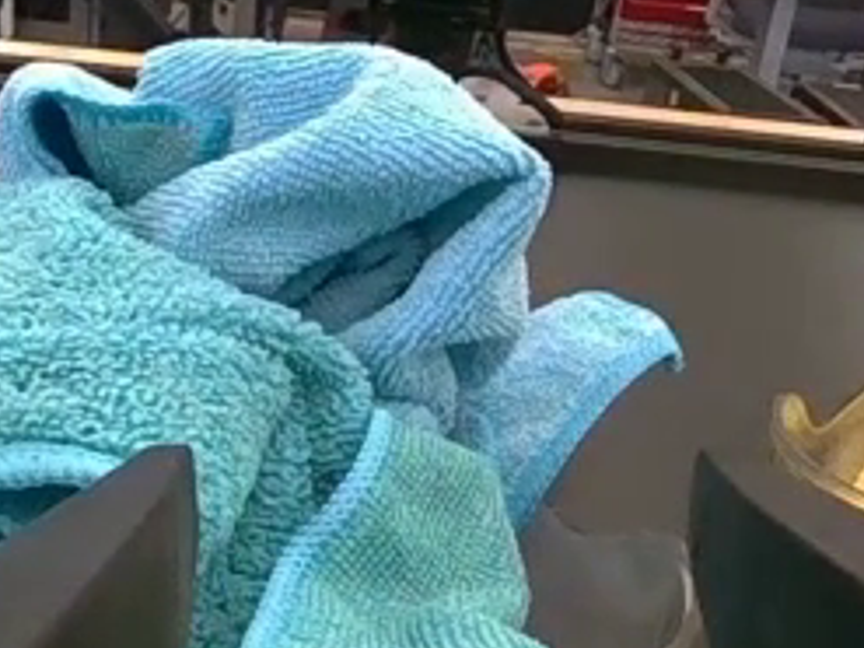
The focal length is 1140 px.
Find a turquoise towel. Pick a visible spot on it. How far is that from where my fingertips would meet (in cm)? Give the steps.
Where the fingertips would meet: pixel (453, 491), depth ≈ 10.9 cm
Turquoise towel: pixel (306, 162), depth ≈ 21.9 cm
Forward = object depth − fingertip depth = 21.9 − 10.9 = 11.0 cm
Right of the fingertips ≈ -1.8 cm
Down from the fingertips ≈ -4.4 cm
Distance = √(forward² + right² + down²) = √(11.0² + (-1.8)² + (-4.4)²) = 12.0 cm
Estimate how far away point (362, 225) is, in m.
0.222
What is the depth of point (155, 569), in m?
0.088
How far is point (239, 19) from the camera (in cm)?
272.5
